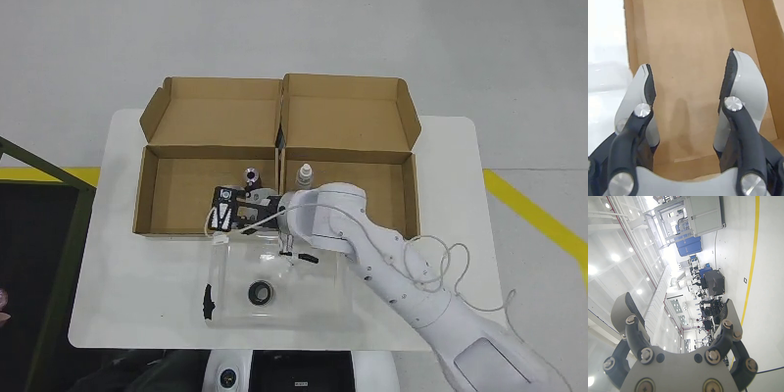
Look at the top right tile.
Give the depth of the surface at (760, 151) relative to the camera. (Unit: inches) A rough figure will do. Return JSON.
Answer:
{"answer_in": 3}
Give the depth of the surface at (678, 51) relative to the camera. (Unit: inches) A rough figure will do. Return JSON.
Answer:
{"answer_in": 11}
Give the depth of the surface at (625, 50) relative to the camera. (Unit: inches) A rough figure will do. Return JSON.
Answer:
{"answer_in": 11}
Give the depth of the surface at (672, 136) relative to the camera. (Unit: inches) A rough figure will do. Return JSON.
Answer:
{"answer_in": 11}
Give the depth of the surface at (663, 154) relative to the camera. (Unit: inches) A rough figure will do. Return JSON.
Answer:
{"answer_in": 10}
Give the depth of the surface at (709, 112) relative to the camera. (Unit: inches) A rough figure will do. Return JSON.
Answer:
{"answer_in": 11}
